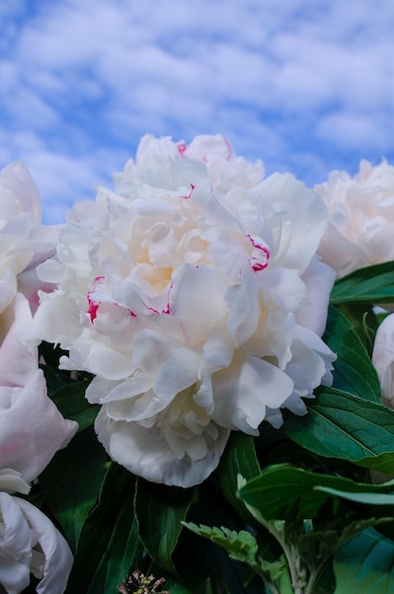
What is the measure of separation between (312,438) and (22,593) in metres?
0.27

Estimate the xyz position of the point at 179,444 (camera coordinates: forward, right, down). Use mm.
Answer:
(461, -11, 94)

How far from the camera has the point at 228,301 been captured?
1.37 ft

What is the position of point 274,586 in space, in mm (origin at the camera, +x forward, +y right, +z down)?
(359, 38, 144)

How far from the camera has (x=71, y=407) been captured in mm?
534

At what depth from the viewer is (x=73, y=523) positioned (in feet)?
1.61

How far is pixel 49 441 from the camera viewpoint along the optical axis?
48cm

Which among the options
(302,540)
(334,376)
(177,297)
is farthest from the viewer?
(334,376)

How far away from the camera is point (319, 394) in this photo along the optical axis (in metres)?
0.47

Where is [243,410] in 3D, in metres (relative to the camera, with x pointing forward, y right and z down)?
(0.44, 0.03, 0.07)

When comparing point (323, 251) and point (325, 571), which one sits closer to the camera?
point (325, 571)

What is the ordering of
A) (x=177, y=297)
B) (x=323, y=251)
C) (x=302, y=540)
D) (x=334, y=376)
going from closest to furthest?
(x=302, y=540) → (x=177, y=297) → (x=334, y=376) → (x=323, y=251)

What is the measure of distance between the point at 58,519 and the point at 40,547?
0.9 inches

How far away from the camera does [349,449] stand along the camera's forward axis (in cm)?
44

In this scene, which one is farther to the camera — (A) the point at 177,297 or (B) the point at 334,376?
(B) the point at 334,376

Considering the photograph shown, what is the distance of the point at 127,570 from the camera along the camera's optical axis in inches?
19.1

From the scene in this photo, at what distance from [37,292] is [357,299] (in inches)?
10.7

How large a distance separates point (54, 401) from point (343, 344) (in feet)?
0.71

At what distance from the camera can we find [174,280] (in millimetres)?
431

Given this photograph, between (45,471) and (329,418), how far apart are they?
0.68 feet

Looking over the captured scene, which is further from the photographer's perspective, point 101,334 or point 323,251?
point 323,251

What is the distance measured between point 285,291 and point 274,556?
0.52 feet

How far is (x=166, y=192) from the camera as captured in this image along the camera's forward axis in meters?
0.48
